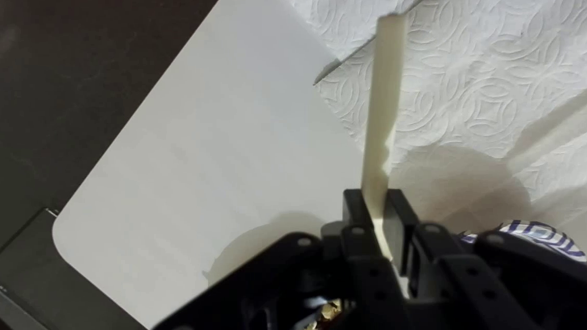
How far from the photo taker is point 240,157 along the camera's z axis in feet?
1.308

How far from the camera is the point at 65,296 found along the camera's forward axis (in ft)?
4.828

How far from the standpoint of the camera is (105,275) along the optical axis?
48.2cm

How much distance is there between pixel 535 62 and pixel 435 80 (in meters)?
0.082

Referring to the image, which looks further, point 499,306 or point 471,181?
point 471,181

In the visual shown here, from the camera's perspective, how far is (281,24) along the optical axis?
1.173ft

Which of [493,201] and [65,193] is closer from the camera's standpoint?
[493,201]

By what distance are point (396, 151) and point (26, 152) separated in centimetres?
139.1

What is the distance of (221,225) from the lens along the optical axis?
0.427m

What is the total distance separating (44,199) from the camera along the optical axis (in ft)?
4.495

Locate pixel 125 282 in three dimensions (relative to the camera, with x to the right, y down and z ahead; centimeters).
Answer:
(-20.8, 14.6, 47.8)

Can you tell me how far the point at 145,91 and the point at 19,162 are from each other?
54.9 cm

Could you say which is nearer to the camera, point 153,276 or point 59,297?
point 153,276

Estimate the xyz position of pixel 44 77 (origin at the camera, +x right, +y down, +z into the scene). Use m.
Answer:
(-0.784, -0.276, 1.236)

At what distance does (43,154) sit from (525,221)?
1.444 meters

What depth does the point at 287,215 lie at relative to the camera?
409mm

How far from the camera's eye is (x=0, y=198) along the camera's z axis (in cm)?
140.1
